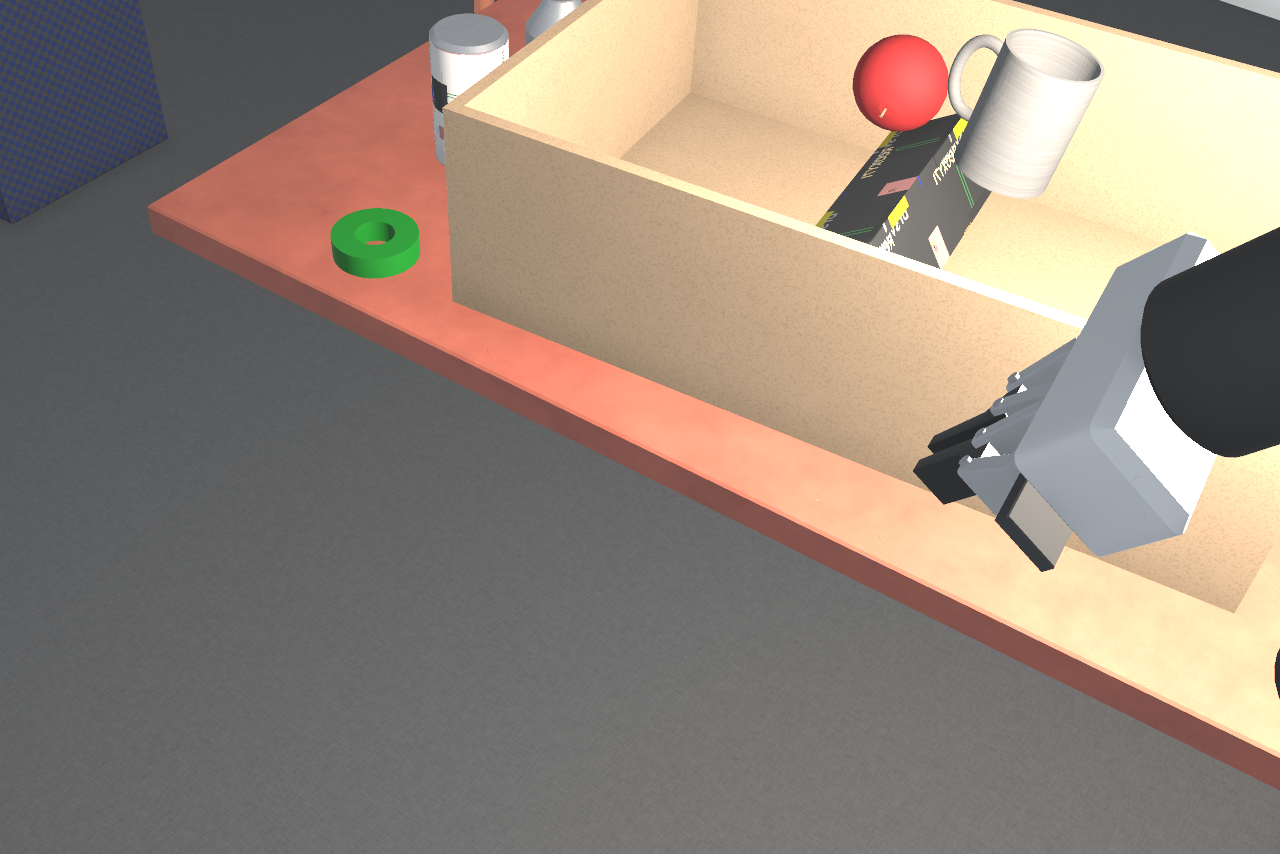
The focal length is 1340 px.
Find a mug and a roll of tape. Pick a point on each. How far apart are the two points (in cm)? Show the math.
Mug: at (1023, 109), depth ≈ 99.8 cm
Roll of tape: at (378, 255), depth ≈ 105.1 cm
Gap across the image ≈ 50.2 cm
Depth gap = 105.1 − 99.8 = 5.3 cm
Total distance = √(gap across the image² + depth gap²) = √(50.2² + 5.3²) = 50.5 cm
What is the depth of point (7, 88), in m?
2.099
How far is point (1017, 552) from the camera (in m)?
0.885
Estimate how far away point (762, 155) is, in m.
1.219
